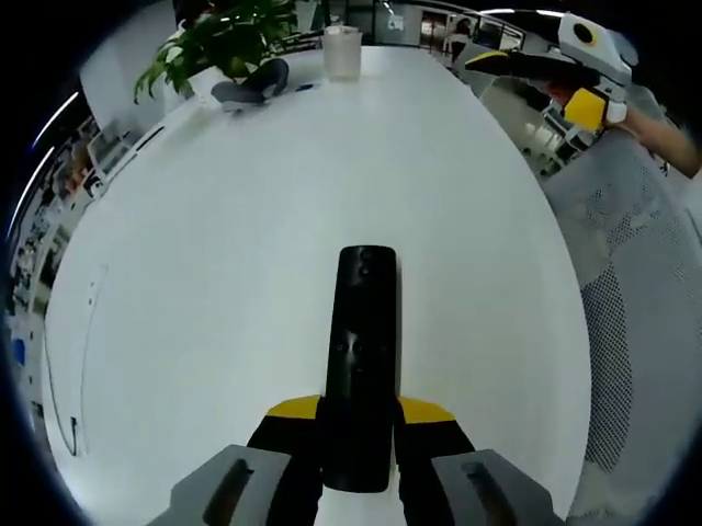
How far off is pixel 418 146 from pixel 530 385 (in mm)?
264

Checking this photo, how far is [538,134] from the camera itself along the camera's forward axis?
141.9cm

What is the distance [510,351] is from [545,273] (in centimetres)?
8.5

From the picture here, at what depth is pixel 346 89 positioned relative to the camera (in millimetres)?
334

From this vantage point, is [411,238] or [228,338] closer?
[228,338]

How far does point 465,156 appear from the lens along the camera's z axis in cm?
22.9

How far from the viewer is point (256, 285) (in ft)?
0.533

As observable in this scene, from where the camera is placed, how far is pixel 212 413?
12.0 centimetres

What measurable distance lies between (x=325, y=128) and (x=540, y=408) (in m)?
0.374

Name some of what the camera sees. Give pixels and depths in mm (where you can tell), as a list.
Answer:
- clear plastic cup (341, 49)
- potted green plant (225, 33)
- white table (221, 252): 177 mm
- long black remote control (360, 351): 115 mm
- grey mesh chair (636, 307)

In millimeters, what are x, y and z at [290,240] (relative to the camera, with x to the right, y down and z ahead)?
(-58, -32, 179)

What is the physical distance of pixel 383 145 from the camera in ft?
0.770

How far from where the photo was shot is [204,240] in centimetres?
18.3

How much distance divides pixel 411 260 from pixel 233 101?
43.4 centimetres

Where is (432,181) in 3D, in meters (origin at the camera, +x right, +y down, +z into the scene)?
(0.068, -0.097, 0.207)

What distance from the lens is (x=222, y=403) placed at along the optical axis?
4.89 inches

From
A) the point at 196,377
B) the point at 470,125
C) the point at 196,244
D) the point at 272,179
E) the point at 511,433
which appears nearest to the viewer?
the point at 511,433

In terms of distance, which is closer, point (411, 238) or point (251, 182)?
point (411, 238)
